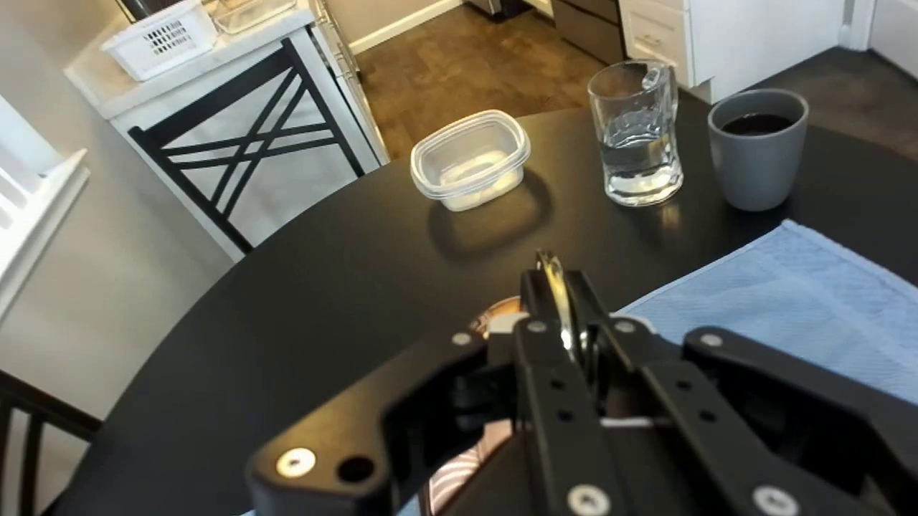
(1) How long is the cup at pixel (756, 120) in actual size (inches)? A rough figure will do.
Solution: 5 inches end to end.
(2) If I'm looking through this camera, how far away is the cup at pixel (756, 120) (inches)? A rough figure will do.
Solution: Approximately 23 inches.
